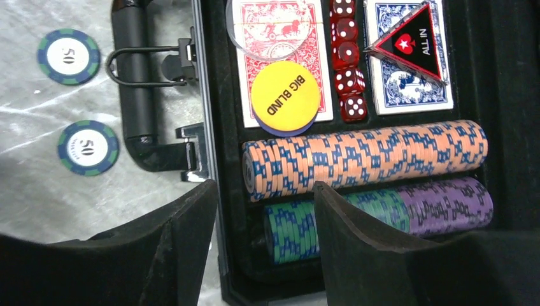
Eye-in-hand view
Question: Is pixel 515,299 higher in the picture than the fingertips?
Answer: no

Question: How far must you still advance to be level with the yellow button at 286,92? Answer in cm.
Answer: 7.0 cm

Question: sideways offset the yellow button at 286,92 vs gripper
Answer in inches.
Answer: right: 0.5 in

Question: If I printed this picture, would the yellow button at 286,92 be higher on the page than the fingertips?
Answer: yes

